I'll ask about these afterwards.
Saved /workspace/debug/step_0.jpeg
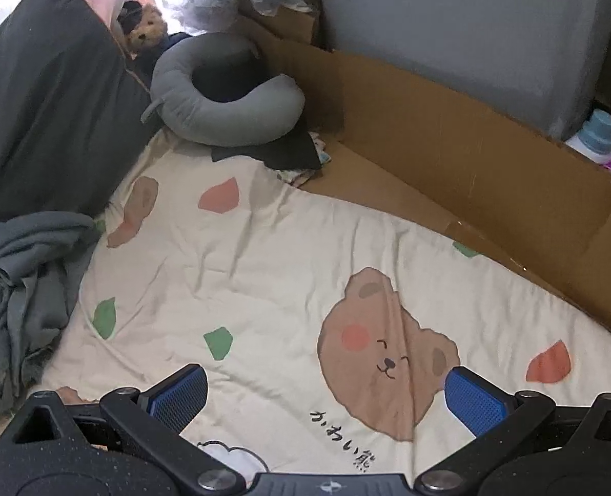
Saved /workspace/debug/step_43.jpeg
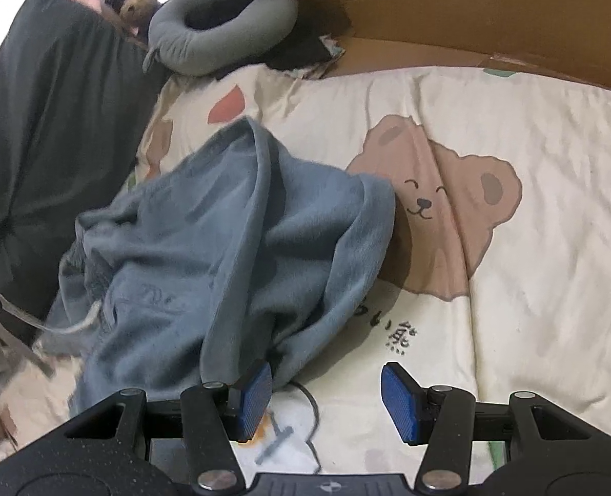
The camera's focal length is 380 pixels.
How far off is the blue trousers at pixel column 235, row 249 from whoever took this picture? 30.4 centimeters
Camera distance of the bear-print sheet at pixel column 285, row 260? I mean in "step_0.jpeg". 55.3 centimeters
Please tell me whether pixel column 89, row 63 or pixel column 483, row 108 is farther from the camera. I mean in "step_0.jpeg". Pixel column 89, row 63
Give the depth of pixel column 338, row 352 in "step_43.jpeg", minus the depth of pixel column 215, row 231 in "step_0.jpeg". -29.0 centimeters
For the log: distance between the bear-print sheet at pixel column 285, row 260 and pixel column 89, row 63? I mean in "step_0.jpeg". 50.2 centimeters
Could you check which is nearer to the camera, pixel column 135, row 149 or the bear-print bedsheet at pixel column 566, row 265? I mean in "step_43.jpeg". The bear-print bedsheet at pixel column 566, row 265
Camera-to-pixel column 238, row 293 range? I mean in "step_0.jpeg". 53.1 centimeters
